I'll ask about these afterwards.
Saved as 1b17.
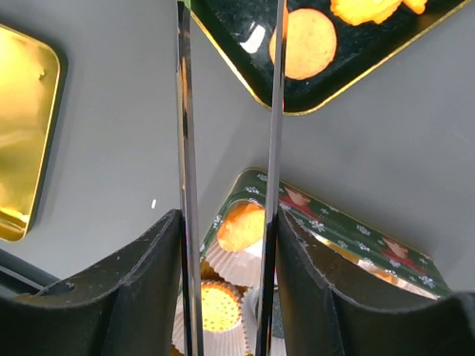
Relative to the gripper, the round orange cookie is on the right.
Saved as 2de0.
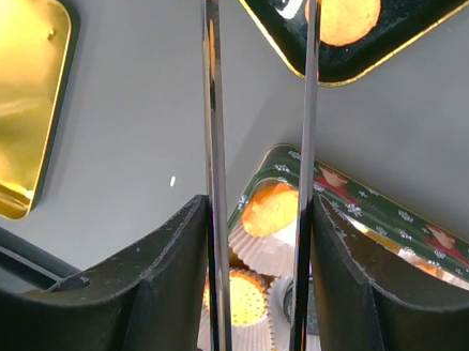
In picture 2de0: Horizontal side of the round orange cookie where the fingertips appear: left
